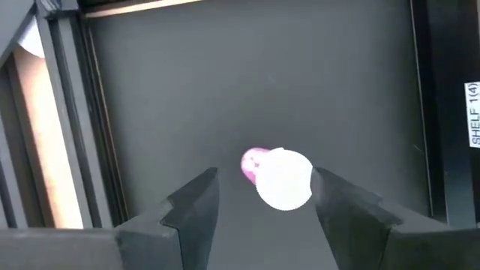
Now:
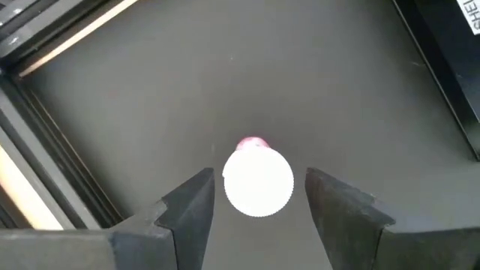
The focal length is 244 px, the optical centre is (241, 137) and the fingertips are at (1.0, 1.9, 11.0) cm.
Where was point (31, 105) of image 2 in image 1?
[85, 45]
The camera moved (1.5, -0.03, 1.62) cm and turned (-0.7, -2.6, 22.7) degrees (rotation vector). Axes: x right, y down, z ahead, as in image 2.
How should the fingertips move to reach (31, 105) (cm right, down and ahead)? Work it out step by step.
Match in image 1: (85, 45)
Lens distortion: small
With the camera's turn undone = (85, 45) rotated by (0.7, 2.6, -22.7) degrees = (76, 108)
Disparity in x = 76 - 31 = 45 px
Pixels from centre = 76 - 241 = -165 px
Depth = (focal length * move right - pixels from centre * move ahead) / disparity = (244 * 1.5 - (-165) * 1.62) / 45 = (366 - (-267.3)) / 45 = 633.3 / 45 = 14.1 cm
Right of the camera: about -12.4 cm
Down from the camera: about -1.9 cm
Offset = (right, down, depth) - fingertips = (-12.4, -1.9, 14.1) - (1.0, 1.9, 11.0) = (-13.4, -3.8, 3.1) cm
Is that point where the fingertips would close? no
